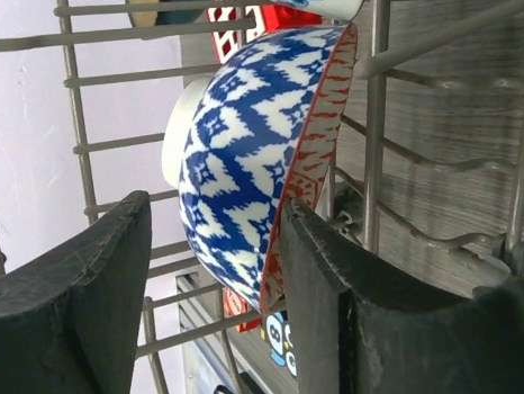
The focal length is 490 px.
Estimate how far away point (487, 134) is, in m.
0.21
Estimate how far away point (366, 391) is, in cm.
6.3
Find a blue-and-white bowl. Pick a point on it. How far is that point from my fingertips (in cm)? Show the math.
Where the fingertips would meet: at (213, 208), depth ≈ 14.9 cm
Blue-and-white bowl: at (260, 134), depth ≈ 14.3 cm
Ahead = object depth - fingertip depth = 14.3 - 14.9 = -0.6 cm
Right of the fingertips ≈ 1.4 cm
Down from the fingertips ≈ -2.2 cm
Straight-line distance = √(ahead² + right² + down²) = √((-0.6)² + 1.4² + (-2.2)²) = 2.7 cm
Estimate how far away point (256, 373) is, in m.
0.47
